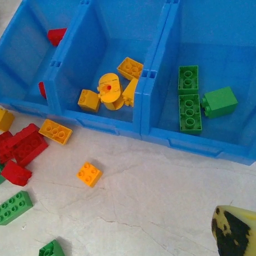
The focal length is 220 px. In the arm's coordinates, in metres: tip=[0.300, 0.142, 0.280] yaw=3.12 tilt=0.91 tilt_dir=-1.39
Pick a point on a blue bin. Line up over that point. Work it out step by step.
Blue bin: pixel (203, 147)
Where the gripper would land: (147, 229)
Offset right in the picture ≈ 0.090 m
Offset up in the picture ≈ 0.103 m
Picture right, in the arm's axes = (cos(yaw), sin(yaw)) = (cos(3.12), sin(3.12)) = (-1.000, 0.022)
Picture up, in the arm's axes = (-sin(yaw), cos(yaw)) = (-0.022, -1.000)
Move = offset right × picture right + offset up × picture up = 0.090 × (-1.000, 0.022) + 0.103 × (-0.022, -1.000) = (-0.092, -0.101) m
Goal = tip + move = (0.300, 0.142) + (-0.092, -0.101) = (0.208, 0.041) m
Distance to move = √((-0.092)² + (-0.101)²) = 0.137 m
Lined up to begin with (within 0.02 m)? 0.137 ≥ 0.02, so no
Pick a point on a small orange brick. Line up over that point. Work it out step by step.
Small orange brick: pixel (90, 173)
Where the gripper would land: (147, 229)
Offset right in the picture ≈ -0.085 m
Offset up in the picture ≈ 0.089 m
Picture right, in the arm's axes = (cos(yaw), sin(yaw)) = (cos(3.12), sin(3.12)) = (-1.000, 0.022)
Picture up, in the arm's axes = (-sin(yaw), cos(yaw)) = (-0.022, -1.000)
Move = offset right × picture right + offset up × picture up = -0.085 × (-1.000, 0.022) + 0.089 × (-0.022, -1.000) = (0.083, -0.091) m
Goal = tip + move = (0.300, 0.142) + (0.083, -0.091) = (0.383, 0.051) m
Distance to move = √(0.083² + (-0.091)²) = 0.123 m
Lined up to begin with (within 0.02 m)? 0.123 ≥ 0.02, so no
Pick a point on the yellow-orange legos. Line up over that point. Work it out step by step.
Yellow-orange legos: pixel (130, 67)
Where the gripper would land: (147, 229)
Offset right in the picture ≈ -0.002 m
Offset up in the picture ≈ 0.283 m
Picture right, in the arm's axes = (cos(yaw), sin(yaw)) = (cos(3.12), sin(3.12)) = (-1.000, 0.022)
Picture up, in the arm's axes = (-sin(yaw), cos(yaw)) = (-0.022, -1.000)
Move = offset right × picture right + offset up × picture up = -0.002 × (-1.000, 0.022) + 0.283 × (-0.022, -1.000) = (-0.004, -0.283) m
Goal = tip + move = (0.300, 0.142) + (-0.004, -0.283) = (0.296, -0.141) m
Distance to move = √((-0.004)² + (-0.283)²) = 0.283 m
Lined up to begin with (within 0.02 m)? 0.283 ≥ 0.02, so no
